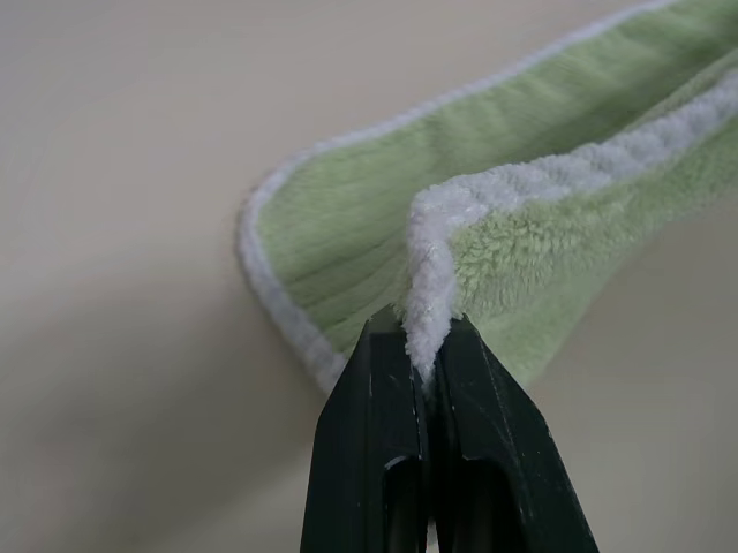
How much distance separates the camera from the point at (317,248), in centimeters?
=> 18.3 centimeters
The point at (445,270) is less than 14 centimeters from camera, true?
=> yes
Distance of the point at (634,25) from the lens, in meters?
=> 0.253 meters
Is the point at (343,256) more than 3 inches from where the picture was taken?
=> yes
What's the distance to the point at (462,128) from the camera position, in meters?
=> 0.214 meters
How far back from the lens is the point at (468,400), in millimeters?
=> 64 millimeters
